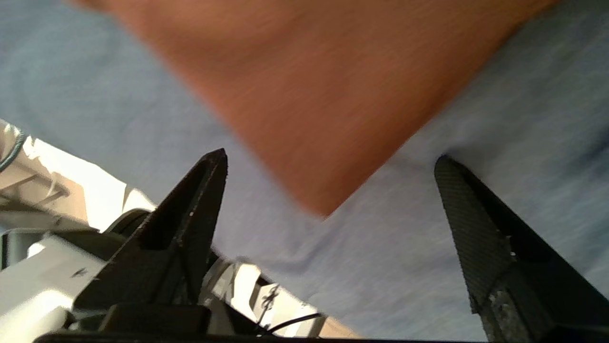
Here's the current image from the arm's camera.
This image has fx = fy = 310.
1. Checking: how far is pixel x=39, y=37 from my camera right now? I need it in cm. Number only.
16.6
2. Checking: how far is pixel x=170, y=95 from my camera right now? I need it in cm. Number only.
15.5
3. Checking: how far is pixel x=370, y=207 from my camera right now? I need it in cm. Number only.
14.1
